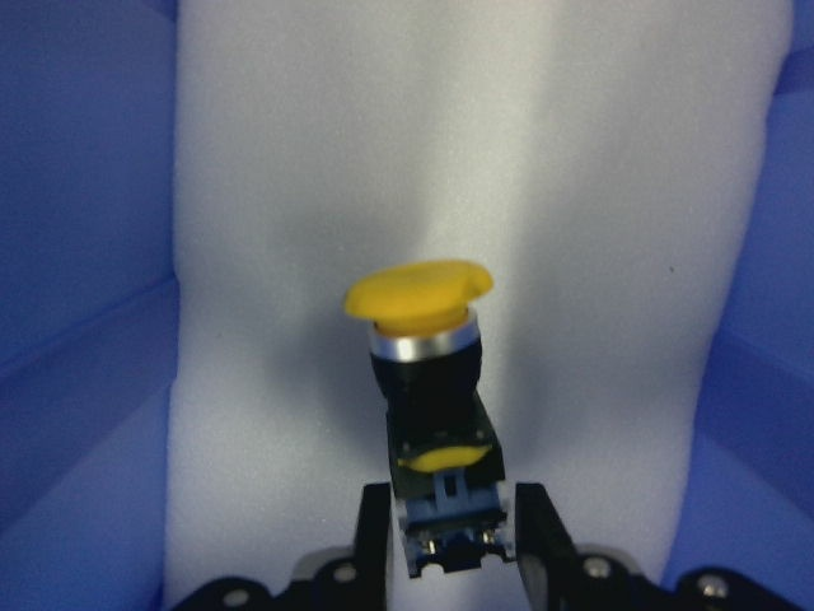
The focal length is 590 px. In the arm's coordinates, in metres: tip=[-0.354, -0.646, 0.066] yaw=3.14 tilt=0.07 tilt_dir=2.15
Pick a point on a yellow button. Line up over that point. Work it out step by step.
Yellow button: at (416, 298)
Going straight down, the gripper lands at: (453, 520)
Gap right in the image ≈ -0.009 m
Gap up in the image ≈ 0.061 m
Image right, in the arm's axes = (cos(yaw), sin(yaw)) = (cos(3.14), sin(3.14)) = (-1.000, 0.002)
Image up, in the arm's axes = (-sin(yaw), cos(yaw)) = (-0.002, -1.000)
Move = gap right × image right + gap up × image up = -0.009 × (-1.000, 0.002) + 0.061 × (-0.002, -1.000) = (0.009, -0.061) m
New position = tip + move = (-0.354, -0.646) + (0.009, -0.061) = (-0.345, -0.707) m
Length of the move = √(0.009² + (-0.061)²) = 0.062 m
Already lined up (within 0.02 m)? 0.062 ≥ 0.02, so no
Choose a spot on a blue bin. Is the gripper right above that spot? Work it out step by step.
Blue bin: at (89, 298)
Going straight down, the gripper lands at: (453, 520)
Gap right in the image ≈ -0.082 m
Gap up in the image ≈ 0.066 m
Image right, in the arm's axes = (cos(yaw), sin(yaw)) = (cos(3.14), sin(3.14)) = (-1.000, 0.002)
Image up, in the arm's axes = (-sin(yaw), cos(yaw)) = (-0.002, -1.000)
Move = gap right × image right + gap up × image up = -0.082 × (-1.000, 0.002) + 0.066 × (-0.002, -1.000) = (0.082, -0.066) m
New position = tip + move = (-0.354, -0.646) + (0.082, -0.066) = (-0.272, -0.712) m
Length of the move = √(0.082² + (-0.066)²) = 0.105 m
Lined up (within 0.02 m)? 0.105 ≥ 0.02, so no
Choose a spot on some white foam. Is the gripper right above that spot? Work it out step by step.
White foam: at (566, 145)
Going straight down, the gripper lands at: (453, 520)
Gap right in the image ≈ 0.038 m
Gap up in the image ≈ 0.101 m
Image right, in the arm's axes = (cos(yaw), sin(yaw)) = (cos(3.14), sin(3.14)) = (-1.000, 0.002)
Image up, in the arm's axes = (-sin(yaw), cos(yaw)) = (-0.002, -1.000)
Move = gap right × image right + gap up × image up = 0.038 × (-1.000, 0.002) + 0.101 × (-0.002, -1.000) = (-0.038, -0.101) m
New position = tip + move = (-0.354, -0.646) + (-0.038, -0.101) = (-0.392, -0.747) m
Length of the move = √((-0.038)² + (-0.101)²) = 0.108 m
Lined up (within 0.02 m)? 0.108 ≥ 0.02, so no
